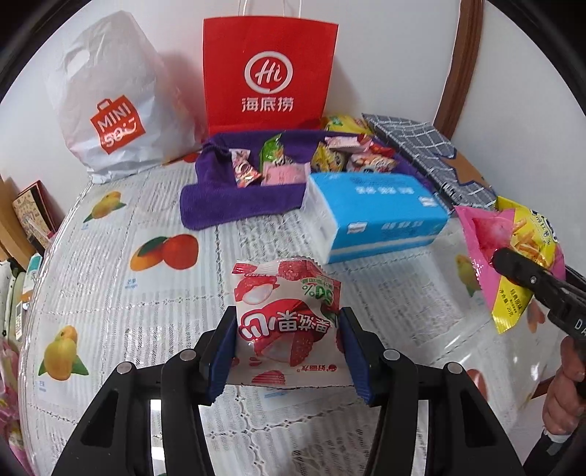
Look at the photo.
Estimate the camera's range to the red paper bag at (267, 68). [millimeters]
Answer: 289 millimeters
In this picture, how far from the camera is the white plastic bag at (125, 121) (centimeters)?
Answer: 25.0 centimeters
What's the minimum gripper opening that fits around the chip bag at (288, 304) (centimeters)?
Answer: 4.9 centimeters
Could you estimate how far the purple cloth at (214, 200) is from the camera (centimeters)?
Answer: 23.4 centimeters
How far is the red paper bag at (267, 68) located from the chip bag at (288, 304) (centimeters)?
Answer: 39.3 centimeters
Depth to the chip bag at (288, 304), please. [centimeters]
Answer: 10.5 centimeters
